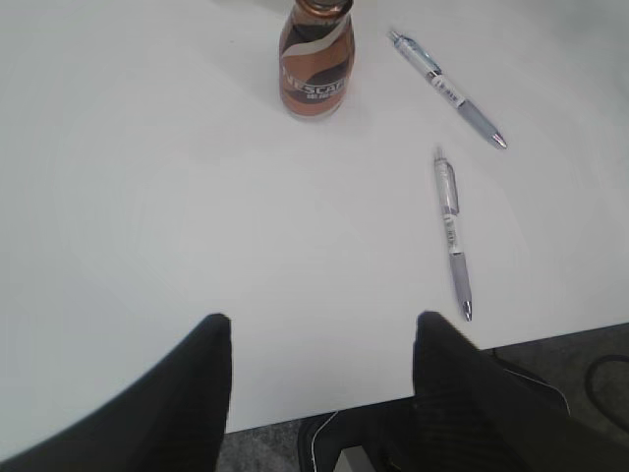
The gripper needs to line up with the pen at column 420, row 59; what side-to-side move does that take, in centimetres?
Right 9.1 cm

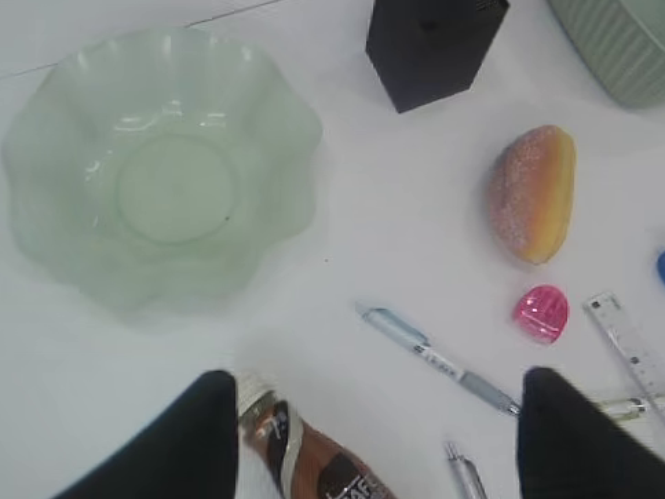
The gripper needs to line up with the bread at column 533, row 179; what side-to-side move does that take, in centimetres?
Right 11.8 cm

